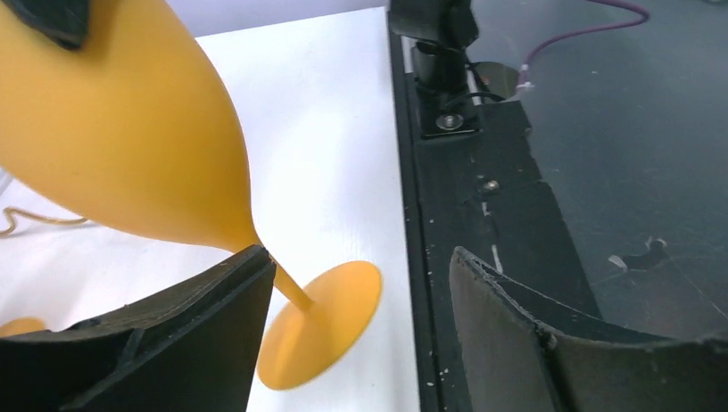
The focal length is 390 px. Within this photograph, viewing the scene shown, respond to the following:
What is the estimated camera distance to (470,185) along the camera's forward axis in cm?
40.1

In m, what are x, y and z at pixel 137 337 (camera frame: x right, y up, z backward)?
(-0.039, -0.023, -0.067)

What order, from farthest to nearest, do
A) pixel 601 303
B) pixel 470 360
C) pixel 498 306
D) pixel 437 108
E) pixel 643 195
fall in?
pixel 437 108, pixel 643 195, pixel 601 303, pixel 470 360, pixel 498 306

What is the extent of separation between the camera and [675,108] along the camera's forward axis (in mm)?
422

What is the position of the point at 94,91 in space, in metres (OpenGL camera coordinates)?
(-0.077, 0.033, -0.111)

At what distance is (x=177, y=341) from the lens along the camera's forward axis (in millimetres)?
79

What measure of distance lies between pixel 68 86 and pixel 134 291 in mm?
340

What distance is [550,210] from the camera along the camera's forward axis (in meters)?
0.367

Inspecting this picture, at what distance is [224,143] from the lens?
0.454ft

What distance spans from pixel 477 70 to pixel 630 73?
0.184m

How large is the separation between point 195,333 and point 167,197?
0.060m

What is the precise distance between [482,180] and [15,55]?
0.370 m

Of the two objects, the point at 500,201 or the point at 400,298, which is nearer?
the point at 400,298

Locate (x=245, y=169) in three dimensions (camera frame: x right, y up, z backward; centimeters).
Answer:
(-4.6, 1.4, -15.2)

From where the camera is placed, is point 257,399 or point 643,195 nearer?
point 257,399

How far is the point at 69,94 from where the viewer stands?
10.9cm

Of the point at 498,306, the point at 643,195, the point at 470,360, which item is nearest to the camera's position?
the point at 498,306

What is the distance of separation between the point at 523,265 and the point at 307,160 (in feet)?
0.883

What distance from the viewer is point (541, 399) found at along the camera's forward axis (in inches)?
2.49

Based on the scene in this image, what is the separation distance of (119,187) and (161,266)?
0.320m

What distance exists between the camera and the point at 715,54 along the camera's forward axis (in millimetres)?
466

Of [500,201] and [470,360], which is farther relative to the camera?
[500,201]

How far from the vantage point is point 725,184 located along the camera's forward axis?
13.91 inches
